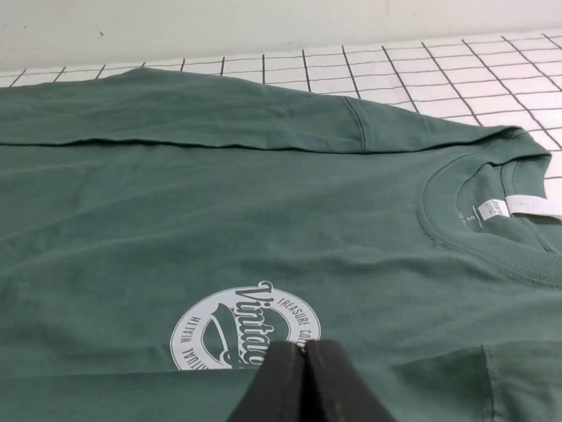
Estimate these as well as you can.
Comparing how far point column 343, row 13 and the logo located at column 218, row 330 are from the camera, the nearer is the logo located at column 218, row 330.
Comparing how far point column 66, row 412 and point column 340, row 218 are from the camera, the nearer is point column 66, row 412.
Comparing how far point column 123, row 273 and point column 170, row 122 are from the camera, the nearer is point column 123, row 273.
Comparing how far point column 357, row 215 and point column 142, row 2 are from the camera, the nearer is point column 357, row 215.
